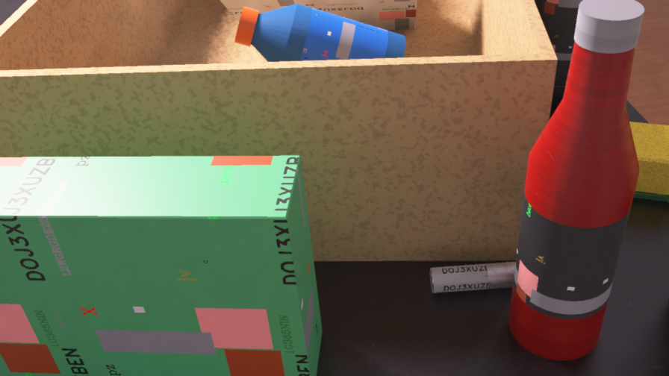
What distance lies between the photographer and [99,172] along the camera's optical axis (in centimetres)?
39.5

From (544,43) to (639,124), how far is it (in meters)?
0.199

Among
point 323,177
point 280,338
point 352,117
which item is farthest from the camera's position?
point 323,177

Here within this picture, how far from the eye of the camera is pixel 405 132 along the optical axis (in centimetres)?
46.6

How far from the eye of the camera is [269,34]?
55.2 cm

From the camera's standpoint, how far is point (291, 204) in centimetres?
36.5

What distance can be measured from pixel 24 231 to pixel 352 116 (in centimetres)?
21.2

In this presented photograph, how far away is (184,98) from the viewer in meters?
0.461

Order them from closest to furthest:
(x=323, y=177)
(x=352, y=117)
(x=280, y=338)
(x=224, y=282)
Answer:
(x=224, y=282)
(x=280, y=338)
(x=352, y=117)
(x=323, y=177)

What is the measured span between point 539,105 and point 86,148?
1.027 feet

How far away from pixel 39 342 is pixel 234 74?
208 mm

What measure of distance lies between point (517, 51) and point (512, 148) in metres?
0.092

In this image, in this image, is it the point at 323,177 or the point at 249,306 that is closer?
the point at 249,306

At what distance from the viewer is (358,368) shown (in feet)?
1.509

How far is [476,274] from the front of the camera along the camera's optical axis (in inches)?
19.60

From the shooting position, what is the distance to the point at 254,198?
14.41 inches

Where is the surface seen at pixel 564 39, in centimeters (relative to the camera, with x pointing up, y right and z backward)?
(14.8, 22.8, -68.9)

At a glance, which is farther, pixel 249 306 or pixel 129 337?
pixel 129 337

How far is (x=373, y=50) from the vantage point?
555 mm

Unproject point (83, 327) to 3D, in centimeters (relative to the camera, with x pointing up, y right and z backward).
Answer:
(-8.4, -15.2, -42.0)

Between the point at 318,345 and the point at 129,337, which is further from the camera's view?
the point at 318,345

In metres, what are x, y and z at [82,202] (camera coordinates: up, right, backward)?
(-0.008, -0.136, -0.374)

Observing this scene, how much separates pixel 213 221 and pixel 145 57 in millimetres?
504
